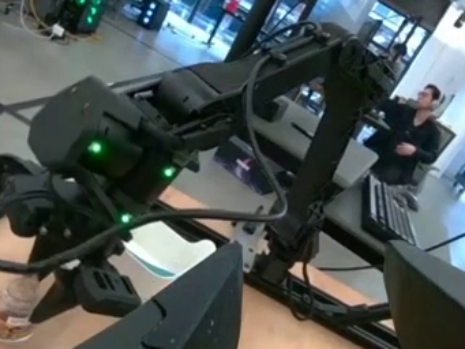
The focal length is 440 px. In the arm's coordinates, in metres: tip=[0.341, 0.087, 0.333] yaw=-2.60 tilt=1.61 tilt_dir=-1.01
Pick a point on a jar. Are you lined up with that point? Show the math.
Jar: pixel (11, 315)
Spot straight below the gripper: below the image
Error right in the image ~ -0.132 m
Error up in the image ~ 0.250 m
Image right, in the arm's axes = (cos(yaw), sin(yaw)) = (cos(-2.60), sin(-2.60)) = (-0.857, -0.516)
Image up, in the arm's axes = (-sin(yaw), cos(yaw)) = (0.516, -0.857)
Move = error right * image right + error up * image up = -0.132 * (-0.857, -0.516) + 0.250 * (0.516, -0.857) = (0.242, -0.146) m
New position = tip + move = (0.341, 0.087) + (0.242, -0.146) = (0.583, -0.059) m
Distance to move = sqrt(0.242**2 + (-0.146)**2) = 0.283 m
Lined up (within 0.02 m)? 0.283 >= 0.02, so no
